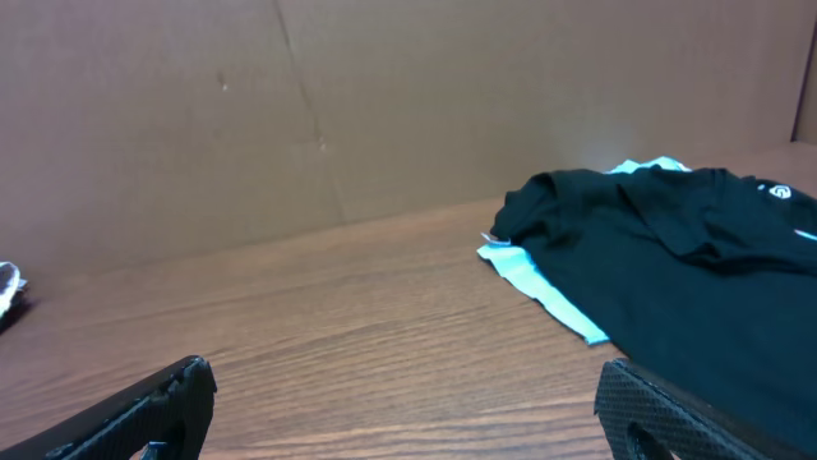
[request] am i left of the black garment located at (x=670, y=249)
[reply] Yes
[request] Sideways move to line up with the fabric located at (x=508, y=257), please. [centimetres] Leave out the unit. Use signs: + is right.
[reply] 11.0
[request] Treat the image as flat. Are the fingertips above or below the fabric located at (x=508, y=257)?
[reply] Below
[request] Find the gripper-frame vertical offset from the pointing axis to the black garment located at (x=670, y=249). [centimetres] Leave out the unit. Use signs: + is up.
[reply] -10.0
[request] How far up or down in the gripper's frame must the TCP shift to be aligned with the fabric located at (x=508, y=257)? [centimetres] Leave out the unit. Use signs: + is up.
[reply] -14.4
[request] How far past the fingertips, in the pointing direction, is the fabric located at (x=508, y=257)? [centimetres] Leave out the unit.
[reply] 32.5
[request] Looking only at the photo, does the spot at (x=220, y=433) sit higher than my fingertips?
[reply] No
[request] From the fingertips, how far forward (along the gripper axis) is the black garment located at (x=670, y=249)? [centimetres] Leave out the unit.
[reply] 25.8
